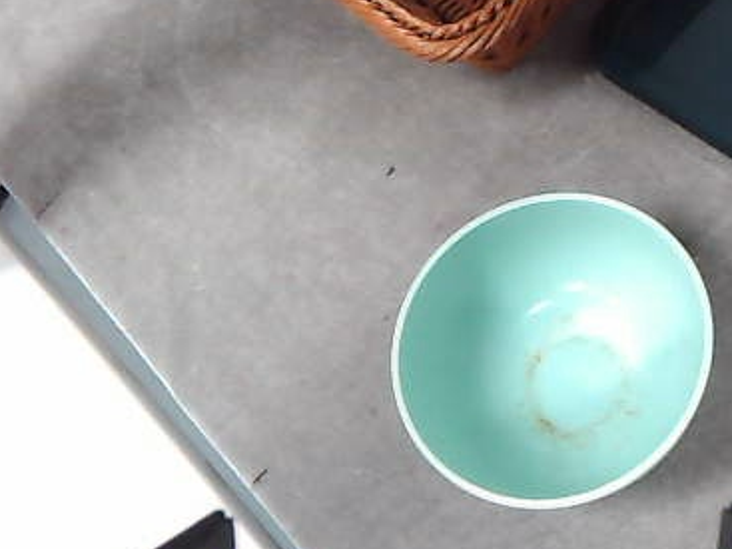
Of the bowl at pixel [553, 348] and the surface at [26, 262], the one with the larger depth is the surface at [26, 262].
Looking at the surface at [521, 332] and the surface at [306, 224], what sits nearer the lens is the surface at [521, 332].
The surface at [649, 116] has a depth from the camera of 15.6 in.
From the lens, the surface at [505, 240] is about 13.8 in away.
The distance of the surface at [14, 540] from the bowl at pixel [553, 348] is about 11.0 in.
